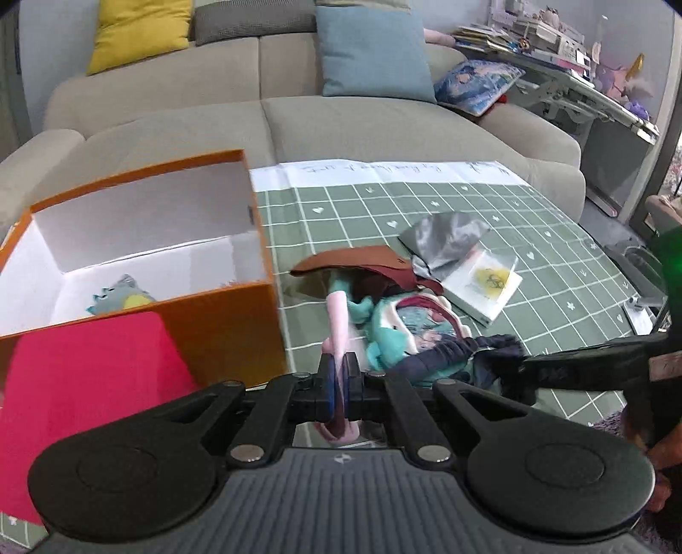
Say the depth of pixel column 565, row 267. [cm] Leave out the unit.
38.5
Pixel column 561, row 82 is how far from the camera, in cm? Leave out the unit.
78.4
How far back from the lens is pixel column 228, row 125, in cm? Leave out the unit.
69.8
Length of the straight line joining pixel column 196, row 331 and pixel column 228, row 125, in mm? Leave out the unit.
707
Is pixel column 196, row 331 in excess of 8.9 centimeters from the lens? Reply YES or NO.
YES.
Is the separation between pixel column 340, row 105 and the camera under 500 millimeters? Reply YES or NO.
NO.
